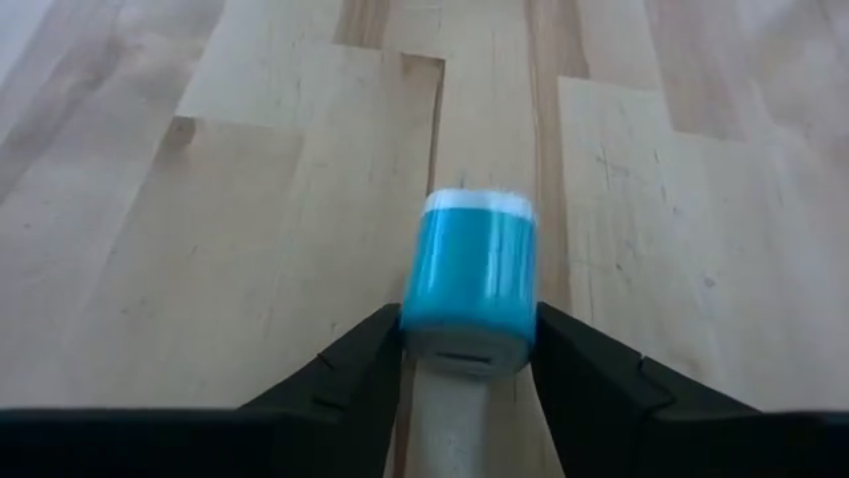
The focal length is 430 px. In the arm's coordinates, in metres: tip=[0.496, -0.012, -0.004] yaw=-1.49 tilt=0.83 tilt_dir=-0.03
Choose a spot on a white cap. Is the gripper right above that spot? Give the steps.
White cap: pixel (479, 202)
Going straight down, the gripper lands at: (467, 318)
Gap right in the image ≈ 0.000 m
Gap up in the image ≈ 0.019 m
Image right, in the arm's axes = (cos(yaw), sin(yaw)) = (cos(-1.49), sin(-1.49)) = (0.081, -0.997)
Image up, in the arm's axes = (-sin(yaw), cos(yaw)) = (0.997, 0.081)
Move = gap right × image right + gap up × image up = 0.000 × (0.081, -0.997) + 0.019 × (0.997, 0.081) = (0.019, 0.002) m
New position = tip + move = (0.496, -0.012) + (0.019, 0.002) = (0.515, -0.010) m
Length of the move = √(0.019² + 0.002²) = 0.019 m
Lined up (within 0.02 m)? 0.019 < 0.02, so yes
